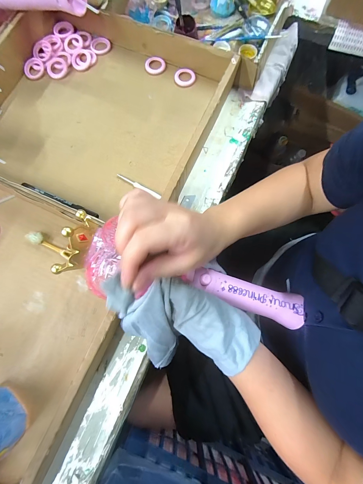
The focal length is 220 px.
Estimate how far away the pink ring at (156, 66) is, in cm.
41.3
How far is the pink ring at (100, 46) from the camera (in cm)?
42.1
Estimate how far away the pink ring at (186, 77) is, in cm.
40.7
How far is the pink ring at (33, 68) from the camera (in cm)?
41.0
